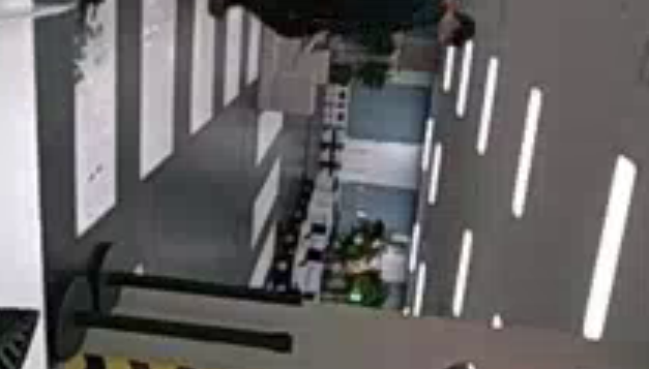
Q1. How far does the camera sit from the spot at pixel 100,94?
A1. Estimated at 2.67 meters.

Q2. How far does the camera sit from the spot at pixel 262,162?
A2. Estimated at 7.31 meters.

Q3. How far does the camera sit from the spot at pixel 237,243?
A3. Estimated at 6.37 meters.

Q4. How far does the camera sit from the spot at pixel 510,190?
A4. Estimated at 7.19 meters.

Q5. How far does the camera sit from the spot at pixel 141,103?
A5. Estimated at 3.17 meters.

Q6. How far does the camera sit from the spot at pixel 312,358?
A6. Estimated at 2.92 meters.

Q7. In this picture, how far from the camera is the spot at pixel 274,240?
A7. 9.56 meters.

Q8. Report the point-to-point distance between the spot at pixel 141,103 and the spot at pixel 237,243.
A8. Roughly 3.34 meters in a straight line.

